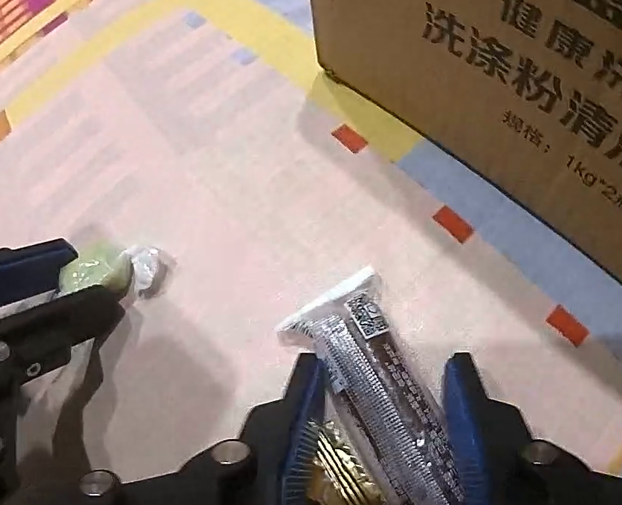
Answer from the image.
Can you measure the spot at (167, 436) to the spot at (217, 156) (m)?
0.099 m
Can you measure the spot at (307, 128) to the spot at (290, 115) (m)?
0.010 m
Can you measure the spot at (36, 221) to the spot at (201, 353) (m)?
0.097 m
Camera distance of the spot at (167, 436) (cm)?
12.7 cm
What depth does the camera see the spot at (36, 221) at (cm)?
16.7 cm
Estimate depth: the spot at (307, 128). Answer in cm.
16.7 cm
